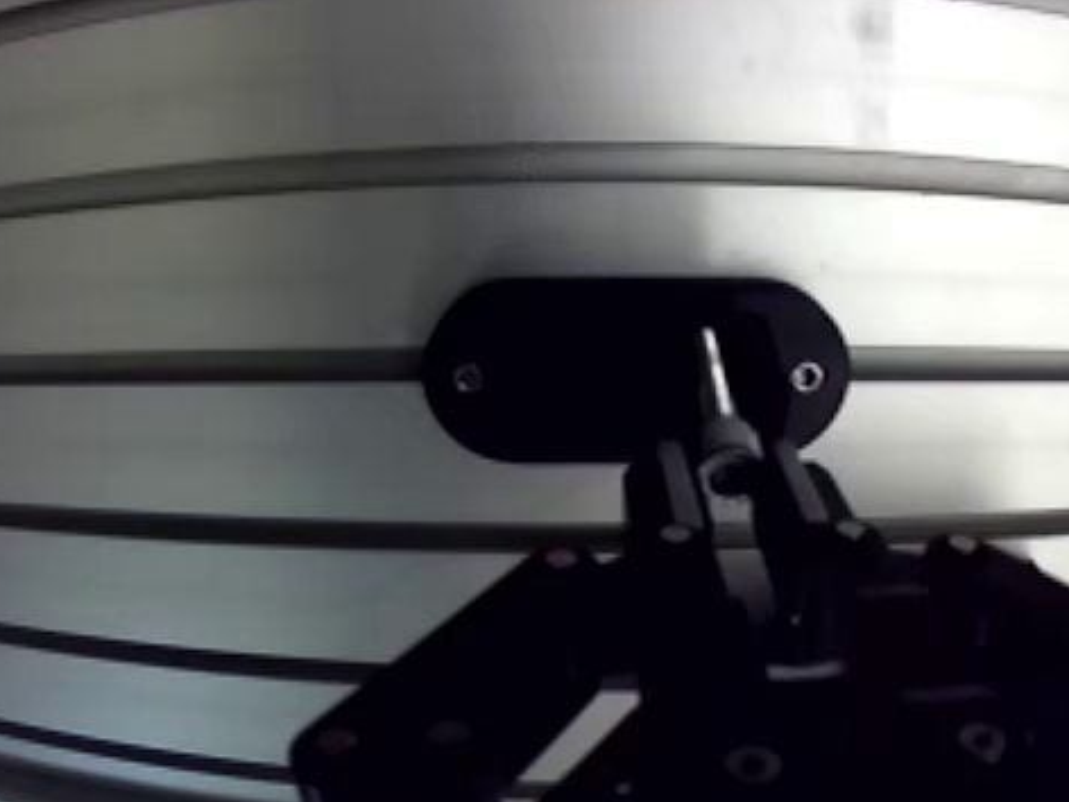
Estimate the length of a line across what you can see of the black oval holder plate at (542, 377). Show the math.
Real size ≈ 10.6 cm
Opposite edges: (417, 370), (850, 370)
Size in the image = 850 − 417 = 433 px
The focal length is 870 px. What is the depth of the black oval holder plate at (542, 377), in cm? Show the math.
Depth = focal length × real size / size in the image = 870 × 10.6 / 433 = 21.3 cm
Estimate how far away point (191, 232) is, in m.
0.207
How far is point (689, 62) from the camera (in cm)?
19.1
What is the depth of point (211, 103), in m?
0.195
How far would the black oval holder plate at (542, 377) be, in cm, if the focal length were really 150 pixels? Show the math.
Depth = focal length × real size / size in the image = 150 × 10.6 / 433 = 3.7 cm
